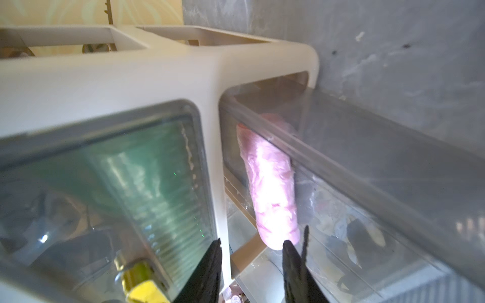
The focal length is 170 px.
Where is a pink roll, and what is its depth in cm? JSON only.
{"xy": [266, 162], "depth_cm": 11.7}
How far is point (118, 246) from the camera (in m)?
0.07
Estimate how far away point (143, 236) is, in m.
0.08
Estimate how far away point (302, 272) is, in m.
0.07
